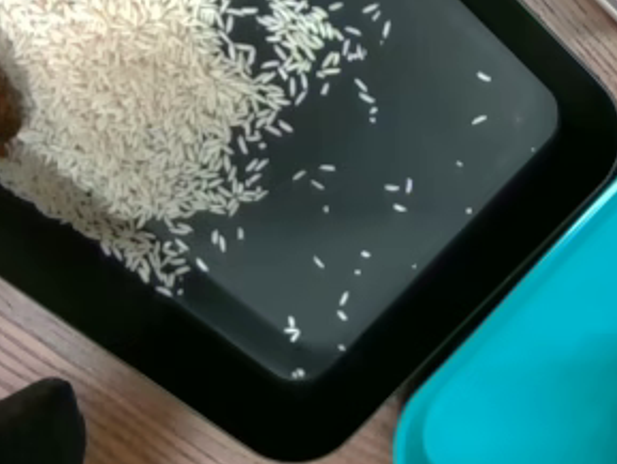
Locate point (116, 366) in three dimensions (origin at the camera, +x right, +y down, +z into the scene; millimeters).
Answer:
(-79, 56, 312)

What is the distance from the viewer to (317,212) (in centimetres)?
28.3

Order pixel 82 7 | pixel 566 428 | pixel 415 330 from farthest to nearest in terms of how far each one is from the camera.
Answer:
pixel 566 428 > pixel 415 330 > pixel 82 7

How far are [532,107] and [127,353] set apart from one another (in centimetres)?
18.7

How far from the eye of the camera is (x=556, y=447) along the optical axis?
0.32m

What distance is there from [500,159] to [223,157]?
11.0 cm

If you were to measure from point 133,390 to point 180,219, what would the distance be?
0.08 metres

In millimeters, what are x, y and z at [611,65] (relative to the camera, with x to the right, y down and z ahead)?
(121, -66, 260)

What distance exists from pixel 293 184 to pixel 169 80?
61 mm

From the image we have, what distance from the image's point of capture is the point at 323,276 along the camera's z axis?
292 millimetres

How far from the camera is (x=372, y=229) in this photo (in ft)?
0.93

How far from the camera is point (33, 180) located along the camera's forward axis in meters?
0.28

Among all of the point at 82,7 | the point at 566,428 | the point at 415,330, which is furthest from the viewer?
the point at 566,428

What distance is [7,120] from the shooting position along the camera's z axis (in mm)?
261

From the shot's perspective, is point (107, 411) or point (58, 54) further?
point (107, 411)

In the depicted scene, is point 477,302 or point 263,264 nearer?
point 477,302

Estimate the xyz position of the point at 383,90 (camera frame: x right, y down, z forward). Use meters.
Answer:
(0.029, -0.055, 0.265)

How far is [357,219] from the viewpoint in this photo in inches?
11.15

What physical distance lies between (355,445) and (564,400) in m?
0.10

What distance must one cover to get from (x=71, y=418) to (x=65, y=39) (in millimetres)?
193

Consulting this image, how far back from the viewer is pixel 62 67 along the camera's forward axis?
26.4cm

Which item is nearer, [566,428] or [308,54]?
[308,54]

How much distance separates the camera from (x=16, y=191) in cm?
28.3
